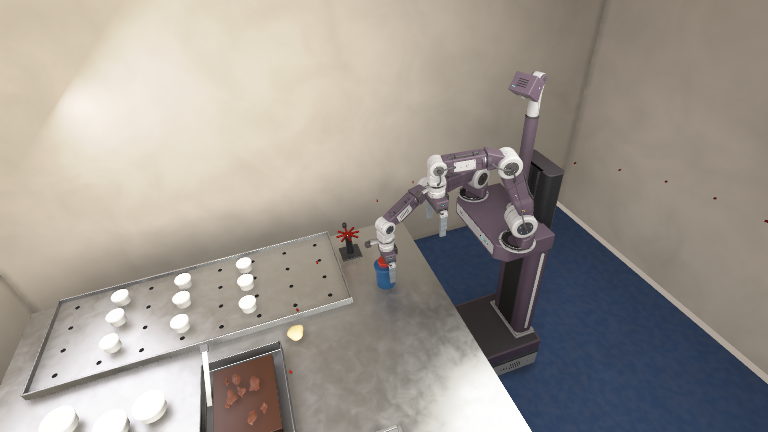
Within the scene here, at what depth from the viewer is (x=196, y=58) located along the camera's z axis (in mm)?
2086

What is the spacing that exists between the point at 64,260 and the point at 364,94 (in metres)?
2.065

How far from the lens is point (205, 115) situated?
2257 mm

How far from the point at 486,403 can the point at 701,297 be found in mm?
1951

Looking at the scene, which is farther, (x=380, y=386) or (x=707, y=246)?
(x=707, y=246)

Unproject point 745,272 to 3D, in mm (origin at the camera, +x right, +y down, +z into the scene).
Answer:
(1972, 308, 2237)

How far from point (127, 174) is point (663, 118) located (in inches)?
124.05

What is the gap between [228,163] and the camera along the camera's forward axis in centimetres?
245.5

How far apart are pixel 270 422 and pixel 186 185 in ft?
5.248

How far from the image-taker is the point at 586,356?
2415 mm

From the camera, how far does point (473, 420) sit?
1.376m

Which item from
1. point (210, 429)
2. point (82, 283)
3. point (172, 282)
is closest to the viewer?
point (210, 429)

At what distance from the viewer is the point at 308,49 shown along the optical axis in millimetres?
2236

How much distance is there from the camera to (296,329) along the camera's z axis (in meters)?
1.685

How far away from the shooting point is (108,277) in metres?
2.627

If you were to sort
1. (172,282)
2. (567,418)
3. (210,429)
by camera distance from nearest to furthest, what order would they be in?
(210,429), (172,282), (567,418)

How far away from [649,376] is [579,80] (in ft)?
6.522

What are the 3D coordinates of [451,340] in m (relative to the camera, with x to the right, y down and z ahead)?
(0.268, 0.494, 1.628)

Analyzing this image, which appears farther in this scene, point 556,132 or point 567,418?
point 556,132

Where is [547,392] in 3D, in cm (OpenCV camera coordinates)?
(90.0, 97.2, 225.8)

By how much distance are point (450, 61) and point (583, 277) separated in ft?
5.747

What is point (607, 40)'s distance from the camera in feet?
8.921

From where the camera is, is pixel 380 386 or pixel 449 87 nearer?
pixel 380 386
